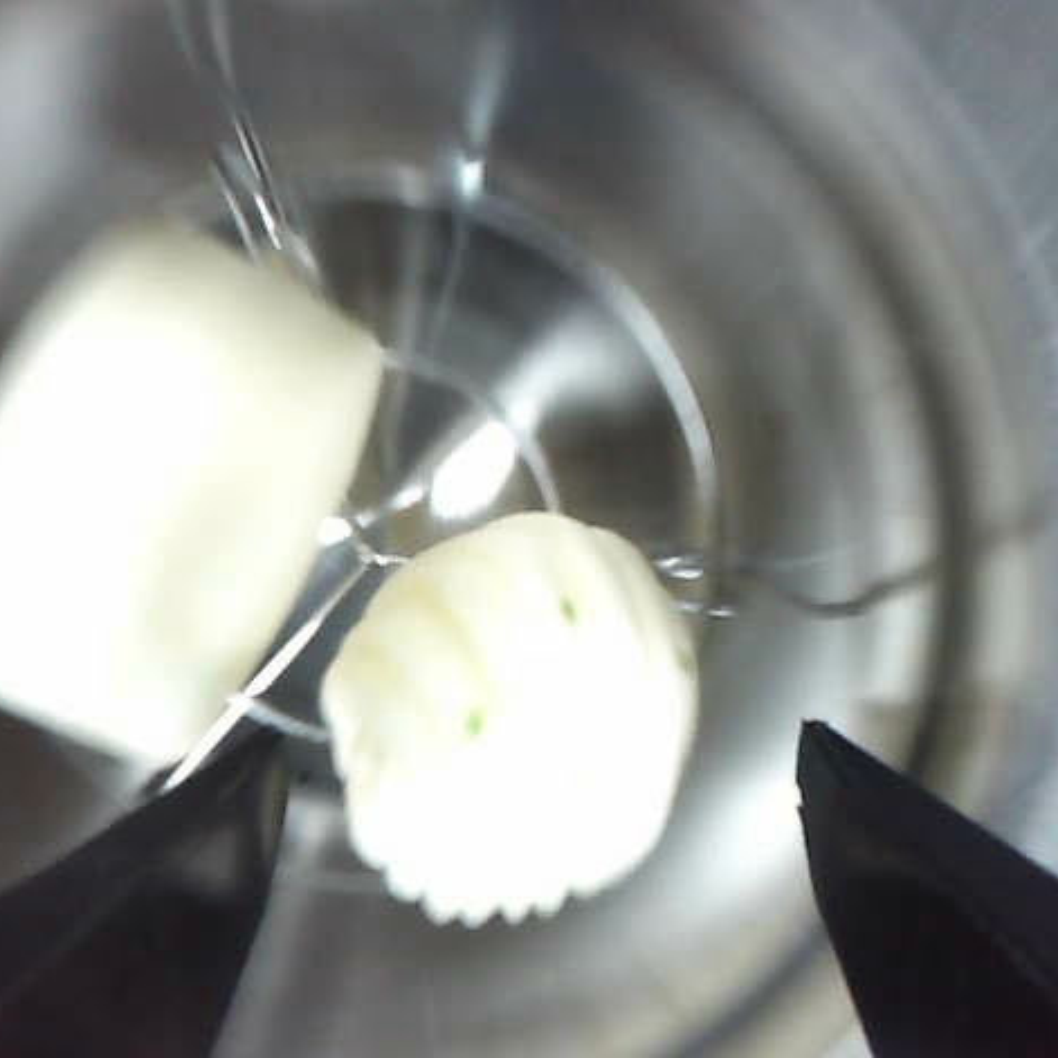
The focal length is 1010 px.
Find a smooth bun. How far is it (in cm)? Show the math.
Pixel: (142, 484)
Edges: (29, 716), (251, 262)
Size in pixels = √((251 − 29)² + (716 − 262)²) = 505 px
Actual size ≈ 6.0 cm
Depth = focal length × actual size ÷ size in pixels = 1010 × 6.0 ÷ 505 = 12.0 cm
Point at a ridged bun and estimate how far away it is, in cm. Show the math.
Pixel: (511, 710)
Edges: (474, 530), (557, 907)
Size in pixels = √((557 − 474)² + (907 − 530)²) = 386 px
Actual size ≈ 5.1 cm
Depth = focal length × actual size ÷ size in pixels = 1010 × 5.1 ÷ 386 = 13.3 cm
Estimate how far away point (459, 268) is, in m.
0.223
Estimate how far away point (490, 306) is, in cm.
22.5
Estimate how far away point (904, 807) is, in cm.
9.8
